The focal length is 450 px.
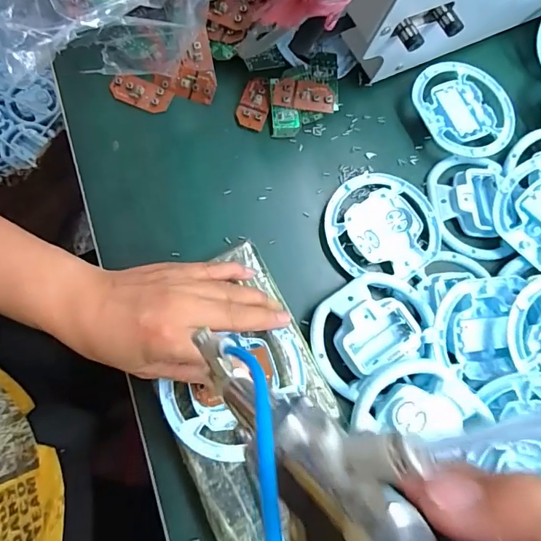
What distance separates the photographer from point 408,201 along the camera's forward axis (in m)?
0.431

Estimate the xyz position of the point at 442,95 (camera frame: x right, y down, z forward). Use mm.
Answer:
(176, -183, 455)

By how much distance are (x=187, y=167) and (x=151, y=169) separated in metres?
0.034

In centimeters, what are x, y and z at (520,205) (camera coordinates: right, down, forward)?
(22.6, -6.4, 42.7)

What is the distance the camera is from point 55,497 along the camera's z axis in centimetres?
38.1

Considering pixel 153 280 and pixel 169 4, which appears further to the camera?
pixel 169 4

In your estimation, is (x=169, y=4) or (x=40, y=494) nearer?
(x=40, y=494)

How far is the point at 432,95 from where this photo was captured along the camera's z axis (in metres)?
0.454

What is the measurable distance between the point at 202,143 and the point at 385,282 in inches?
8.28

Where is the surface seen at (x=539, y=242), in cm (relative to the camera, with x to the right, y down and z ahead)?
(24.1, -3.1, 43.2)

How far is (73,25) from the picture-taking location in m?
0.332

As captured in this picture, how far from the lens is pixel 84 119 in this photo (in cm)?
38.7

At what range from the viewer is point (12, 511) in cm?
30.9

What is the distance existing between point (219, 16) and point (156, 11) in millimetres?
62

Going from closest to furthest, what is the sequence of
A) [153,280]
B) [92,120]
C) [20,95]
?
1. [153,280]
2. [92,120]
3. [20,95]

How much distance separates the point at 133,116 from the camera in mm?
409

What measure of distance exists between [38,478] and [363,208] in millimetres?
346

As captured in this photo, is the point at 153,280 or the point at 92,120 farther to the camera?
the point at 92,120

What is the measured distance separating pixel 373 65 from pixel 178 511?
418 millimetres

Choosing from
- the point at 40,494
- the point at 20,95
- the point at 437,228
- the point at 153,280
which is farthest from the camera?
the point at 20,95

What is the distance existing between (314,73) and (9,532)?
43.8 centimetres

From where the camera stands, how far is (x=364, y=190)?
1.408ft

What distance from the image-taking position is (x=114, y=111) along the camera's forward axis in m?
0.403
